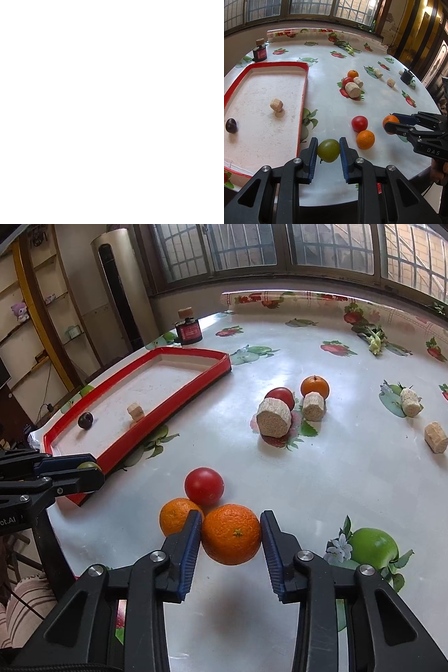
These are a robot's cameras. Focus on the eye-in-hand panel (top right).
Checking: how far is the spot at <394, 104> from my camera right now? Looks like 30.4 cm.
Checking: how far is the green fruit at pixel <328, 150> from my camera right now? Looks like 10.9 cm.
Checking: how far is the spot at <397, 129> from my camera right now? Looks like 14.8 cm.
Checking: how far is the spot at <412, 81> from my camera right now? Looks like 46.7 cm.
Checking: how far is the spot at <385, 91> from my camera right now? Looks like 33.8 cm.
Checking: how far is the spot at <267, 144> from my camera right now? Looks like 14.7 cm.
